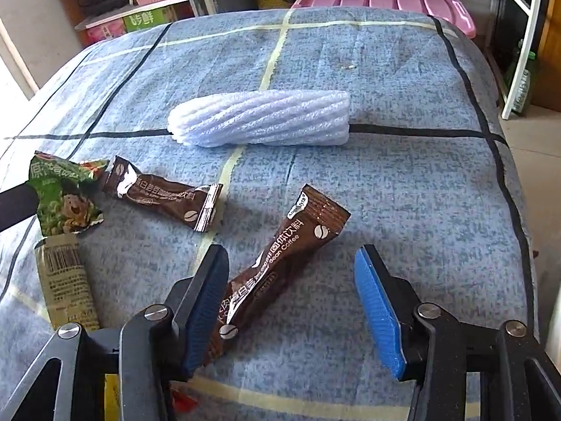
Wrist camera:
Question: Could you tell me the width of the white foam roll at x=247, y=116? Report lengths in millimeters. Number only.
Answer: 30

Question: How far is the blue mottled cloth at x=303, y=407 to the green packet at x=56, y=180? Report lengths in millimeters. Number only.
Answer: 200

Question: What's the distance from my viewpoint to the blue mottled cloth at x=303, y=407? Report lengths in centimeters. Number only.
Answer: 9.5

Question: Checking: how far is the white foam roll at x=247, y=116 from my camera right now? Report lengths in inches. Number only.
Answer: 6.6

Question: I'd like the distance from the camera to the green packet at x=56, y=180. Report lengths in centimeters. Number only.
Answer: 16.7

